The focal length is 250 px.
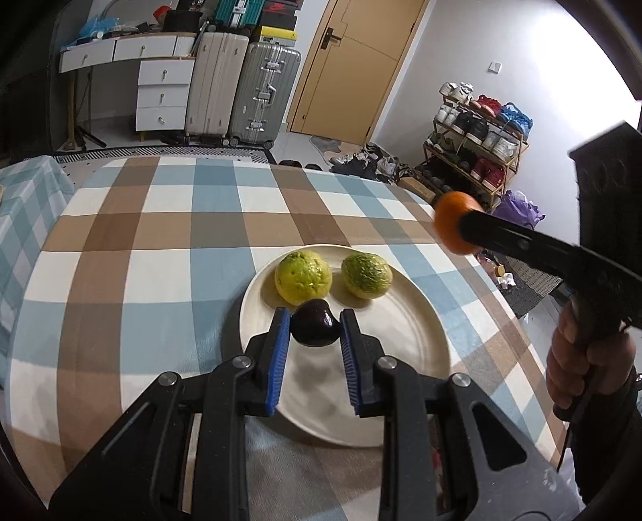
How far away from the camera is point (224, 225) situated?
273mm

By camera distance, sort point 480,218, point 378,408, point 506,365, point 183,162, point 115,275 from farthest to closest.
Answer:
point 183,162
point 506,365
point 115,275
point 480,218
point 378,408

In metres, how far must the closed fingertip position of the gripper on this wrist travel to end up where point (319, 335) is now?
0.012

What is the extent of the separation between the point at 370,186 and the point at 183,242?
0.381 meters

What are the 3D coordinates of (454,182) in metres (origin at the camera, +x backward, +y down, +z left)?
(-1.498, -0.485, -0.985)

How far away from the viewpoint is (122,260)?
7.50 inches

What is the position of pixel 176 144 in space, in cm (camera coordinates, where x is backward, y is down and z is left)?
(-131.1, -68.5, 89.2)

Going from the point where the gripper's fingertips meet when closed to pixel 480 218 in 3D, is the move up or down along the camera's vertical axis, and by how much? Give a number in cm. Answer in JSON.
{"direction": "up", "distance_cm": 5.3}

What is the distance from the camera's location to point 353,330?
0.108 metres

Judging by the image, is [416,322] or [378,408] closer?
[378,408]

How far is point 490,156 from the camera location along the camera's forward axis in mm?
1172

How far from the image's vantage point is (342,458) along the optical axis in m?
0.132

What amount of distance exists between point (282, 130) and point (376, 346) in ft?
7.450

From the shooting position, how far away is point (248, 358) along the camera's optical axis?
0.286 ft

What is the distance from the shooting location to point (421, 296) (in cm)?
24.9

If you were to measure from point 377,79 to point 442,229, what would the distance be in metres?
2.474

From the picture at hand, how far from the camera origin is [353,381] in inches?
3.23

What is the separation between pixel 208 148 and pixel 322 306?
62.48 inches

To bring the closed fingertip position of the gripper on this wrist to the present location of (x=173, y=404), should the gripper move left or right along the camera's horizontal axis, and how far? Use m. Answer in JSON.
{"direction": "left", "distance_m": 0.046}

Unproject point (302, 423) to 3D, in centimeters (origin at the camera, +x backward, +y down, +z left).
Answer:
(-12.8, 11.0, 0.8)

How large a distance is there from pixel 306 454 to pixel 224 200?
0.983 ft

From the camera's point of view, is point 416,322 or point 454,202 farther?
point 416,322

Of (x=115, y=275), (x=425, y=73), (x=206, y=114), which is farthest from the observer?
(x=425, y=73)

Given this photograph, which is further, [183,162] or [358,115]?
[358,115]

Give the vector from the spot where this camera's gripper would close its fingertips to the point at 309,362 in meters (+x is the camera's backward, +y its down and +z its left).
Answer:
(-0.054, 0.055, 0.004)

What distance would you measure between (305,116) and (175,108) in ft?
3.947

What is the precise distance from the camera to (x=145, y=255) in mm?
206
